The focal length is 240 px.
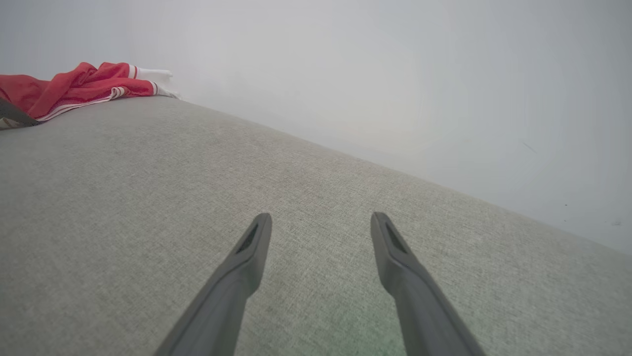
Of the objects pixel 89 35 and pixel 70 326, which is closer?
pixel 70 326

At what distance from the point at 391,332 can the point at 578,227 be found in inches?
15.49

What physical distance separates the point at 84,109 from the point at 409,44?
0.511 m

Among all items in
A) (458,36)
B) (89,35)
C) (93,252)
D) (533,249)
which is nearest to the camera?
(93,252)

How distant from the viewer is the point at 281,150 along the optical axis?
28.8 cm

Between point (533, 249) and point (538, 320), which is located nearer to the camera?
point (538, 320)

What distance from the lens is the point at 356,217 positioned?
0.199 meters

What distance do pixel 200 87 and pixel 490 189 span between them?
24.65 inches

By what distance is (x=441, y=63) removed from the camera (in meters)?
0.326

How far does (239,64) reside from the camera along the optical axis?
49.0cm

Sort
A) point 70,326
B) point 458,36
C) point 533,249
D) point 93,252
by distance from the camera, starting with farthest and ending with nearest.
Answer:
1. point 458,36
2. point 533,249
3. point 93,252
4. point 70,326

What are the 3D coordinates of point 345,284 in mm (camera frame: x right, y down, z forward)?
(19, 65, 148)

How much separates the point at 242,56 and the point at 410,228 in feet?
1.486

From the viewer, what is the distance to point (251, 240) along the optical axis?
92 millimetres

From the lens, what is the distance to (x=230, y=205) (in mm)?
197

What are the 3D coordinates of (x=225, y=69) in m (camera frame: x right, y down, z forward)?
(-0.190, -0.229, 0.515)

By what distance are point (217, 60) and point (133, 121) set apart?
0.251m

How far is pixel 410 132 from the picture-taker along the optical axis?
0.390 metres

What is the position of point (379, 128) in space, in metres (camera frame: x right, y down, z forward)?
(0.109, -0.082, 0.411)

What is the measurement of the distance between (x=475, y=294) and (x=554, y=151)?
0.286 m

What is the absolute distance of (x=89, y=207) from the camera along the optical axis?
0.187 metres

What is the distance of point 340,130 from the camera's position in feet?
1.469

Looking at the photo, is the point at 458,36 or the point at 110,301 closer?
the point at 110,301
